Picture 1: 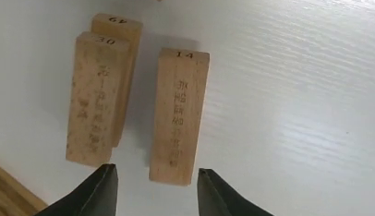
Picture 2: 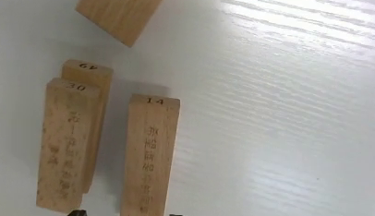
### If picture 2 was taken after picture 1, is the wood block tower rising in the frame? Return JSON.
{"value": "no"}

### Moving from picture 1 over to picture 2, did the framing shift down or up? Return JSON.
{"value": "up"}

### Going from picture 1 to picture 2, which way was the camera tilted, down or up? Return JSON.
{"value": "up"}

